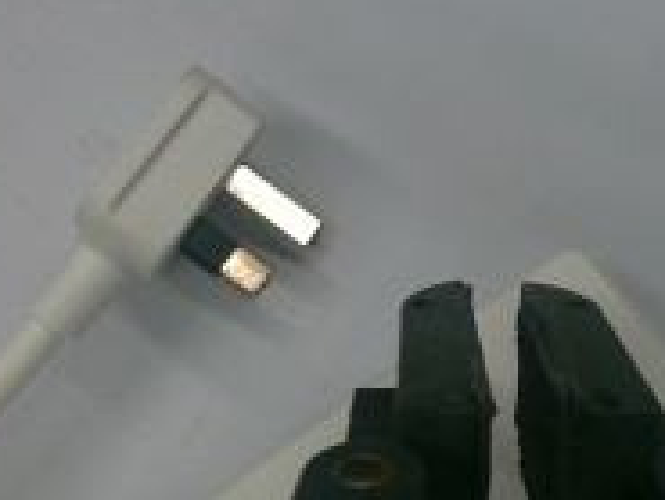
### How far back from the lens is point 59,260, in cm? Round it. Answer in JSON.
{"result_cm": 18}

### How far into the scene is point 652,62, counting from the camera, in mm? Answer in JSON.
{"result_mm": 163}

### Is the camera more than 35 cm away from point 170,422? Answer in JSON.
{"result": false}

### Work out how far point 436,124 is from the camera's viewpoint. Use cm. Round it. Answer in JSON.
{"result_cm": 17}

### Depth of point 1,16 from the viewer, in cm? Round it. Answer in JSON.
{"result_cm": 20}

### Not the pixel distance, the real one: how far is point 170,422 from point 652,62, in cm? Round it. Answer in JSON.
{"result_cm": 13}

